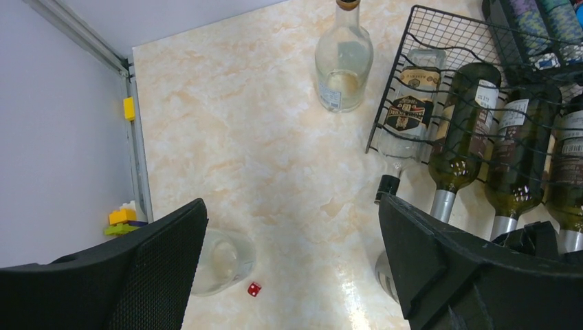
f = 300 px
Question: Please report the offset of the label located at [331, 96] from the fingertips as a signed x, y, z triple in mm along the camera axes x right, y down, z forward.
Answer: (59, -135, 354)

Question: Locate the wine bottle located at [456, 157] in 3D relative to the camera. Output x, y, z in mm, where the axes are x right, y down, z forward.
Answer: (242, -11, 448)

